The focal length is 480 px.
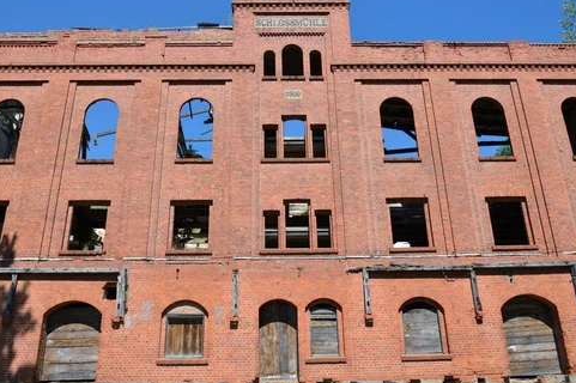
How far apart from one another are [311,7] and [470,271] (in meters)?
12.2

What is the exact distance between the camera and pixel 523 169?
58.9 ft

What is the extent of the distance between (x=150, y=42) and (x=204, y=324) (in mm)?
11359

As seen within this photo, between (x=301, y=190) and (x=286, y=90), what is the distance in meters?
4.27

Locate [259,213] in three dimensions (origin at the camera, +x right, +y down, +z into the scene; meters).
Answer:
(-1.02, 0.78, 16.97)

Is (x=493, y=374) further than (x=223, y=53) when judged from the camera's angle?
No

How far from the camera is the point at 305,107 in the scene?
61.0 feet

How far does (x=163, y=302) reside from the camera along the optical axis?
1563 cm

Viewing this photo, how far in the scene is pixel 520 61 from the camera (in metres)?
19.5

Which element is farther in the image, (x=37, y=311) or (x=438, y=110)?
(x=438, y=110)

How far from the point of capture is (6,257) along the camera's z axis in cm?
1597

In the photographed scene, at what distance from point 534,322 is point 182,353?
1164 cm

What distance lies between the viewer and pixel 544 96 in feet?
62.9

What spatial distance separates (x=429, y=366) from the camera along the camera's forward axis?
15.3m

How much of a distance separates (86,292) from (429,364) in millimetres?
11286

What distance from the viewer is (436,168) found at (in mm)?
17756

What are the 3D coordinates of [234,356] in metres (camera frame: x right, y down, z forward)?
(-1.71, 5.21, 15.17)

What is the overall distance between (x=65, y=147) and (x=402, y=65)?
13380 millimetres

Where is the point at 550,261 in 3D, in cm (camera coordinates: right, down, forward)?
(881, 235, 1636)

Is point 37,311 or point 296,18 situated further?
point 296,18

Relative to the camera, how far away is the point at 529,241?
1716 centimetres
